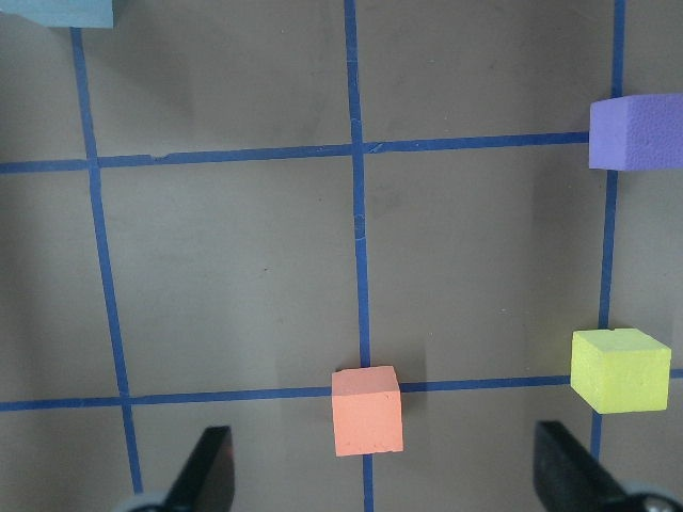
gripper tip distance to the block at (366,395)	280 millimetres
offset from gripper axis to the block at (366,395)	7 millimetres right / 93 millimetres down
